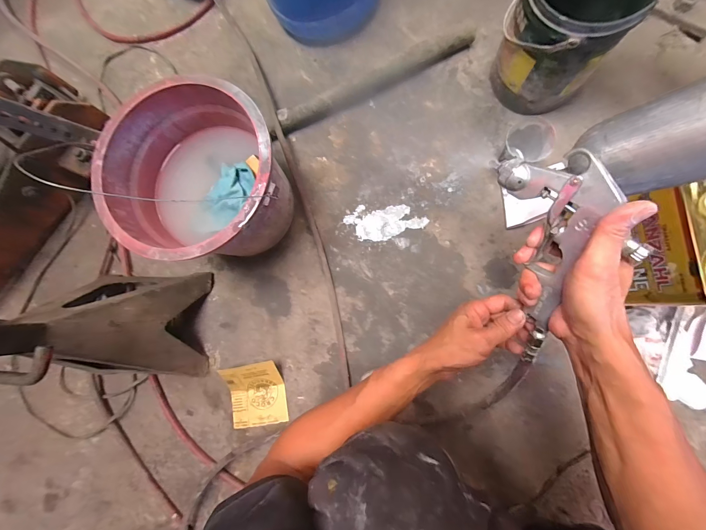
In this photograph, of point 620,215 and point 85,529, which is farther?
point 85,529

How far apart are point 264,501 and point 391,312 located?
15.55 inches

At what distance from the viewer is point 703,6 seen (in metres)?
0.533

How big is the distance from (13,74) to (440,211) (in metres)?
0.850

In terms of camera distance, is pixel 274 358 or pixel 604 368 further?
pixel 274 358

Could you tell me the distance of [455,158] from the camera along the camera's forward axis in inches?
23.88

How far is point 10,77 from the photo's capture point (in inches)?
21.78

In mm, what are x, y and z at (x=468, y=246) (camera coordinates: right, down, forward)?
(227, -36, 584)

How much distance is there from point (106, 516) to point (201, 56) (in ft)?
3.498

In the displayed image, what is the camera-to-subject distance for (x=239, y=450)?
566 millimetres

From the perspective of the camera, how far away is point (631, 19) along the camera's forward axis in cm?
38.6

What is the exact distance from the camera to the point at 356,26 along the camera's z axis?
653 millimetres

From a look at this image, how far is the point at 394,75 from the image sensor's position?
61.0 cm

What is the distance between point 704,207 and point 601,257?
7.95 inches

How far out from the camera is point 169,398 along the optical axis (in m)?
0.643

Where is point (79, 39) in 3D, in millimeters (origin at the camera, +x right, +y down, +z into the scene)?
(-654, -539, 711)

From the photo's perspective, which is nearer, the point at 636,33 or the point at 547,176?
the point at 547,176

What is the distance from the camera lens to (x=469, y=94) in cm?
60.8

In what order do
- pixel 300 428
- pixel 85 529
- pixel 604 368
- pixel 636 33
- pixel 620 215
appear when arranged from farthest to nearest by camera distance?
pixel 85 529 → pixel 636 33 → pixel 300 428 → pixel 604 368 → pixel 620 215

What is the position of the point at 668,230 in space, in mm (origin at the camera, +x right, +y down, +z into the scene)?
(359, -39, 338)

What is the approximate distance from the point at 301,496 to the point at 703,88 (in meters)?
0.430

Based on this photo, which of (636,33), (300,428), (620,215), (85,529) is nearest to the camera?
(620,215)

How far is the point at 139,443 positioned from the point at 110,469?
0.086 meters
